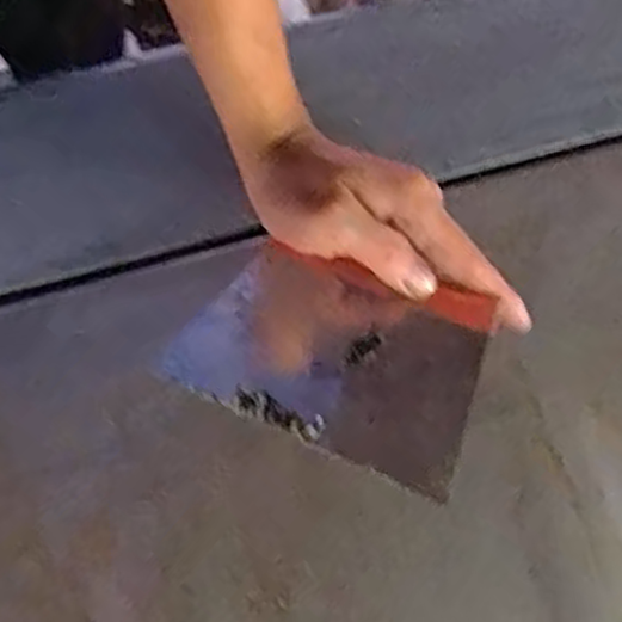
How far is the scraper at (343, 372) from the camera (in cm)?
38.0
